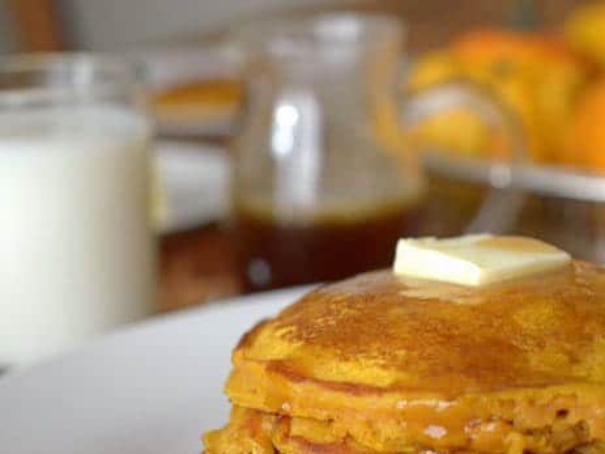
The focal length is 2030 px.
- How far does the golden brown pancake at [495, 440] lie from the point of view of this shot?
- 42.0 cm
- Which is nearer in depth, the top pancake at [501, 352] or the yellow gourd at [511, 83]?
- the top pancake
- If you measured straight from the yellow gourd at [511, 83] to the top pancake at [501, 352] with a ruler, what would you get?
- 37.0 cm
